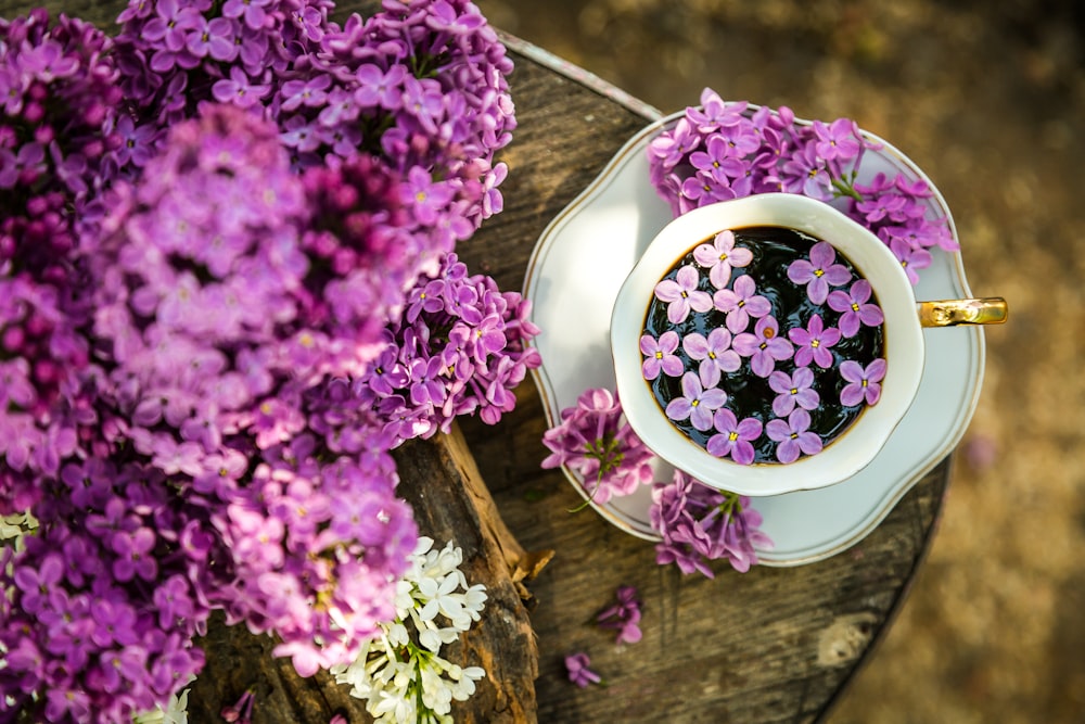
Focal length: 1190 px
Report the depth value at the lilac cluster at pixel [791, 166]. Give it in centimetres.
The camera is 35.7 centimetres from the lilac cluster at pixel [791, 166].
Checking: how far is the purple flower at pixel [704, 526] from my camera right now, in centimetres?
The camera is 36.9 centimetres from the purple flower at pixel [704, 526].
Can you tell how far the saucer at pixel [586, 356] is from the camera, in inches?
Maybe 14.9 inches.
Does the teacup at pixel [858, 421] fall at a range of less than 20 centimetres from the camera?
Nope.
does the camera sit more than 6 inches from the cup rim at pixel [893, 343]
Yep.
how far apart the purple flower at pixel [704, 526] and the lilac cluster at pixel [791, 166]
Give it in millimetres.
113 millimetres or so.
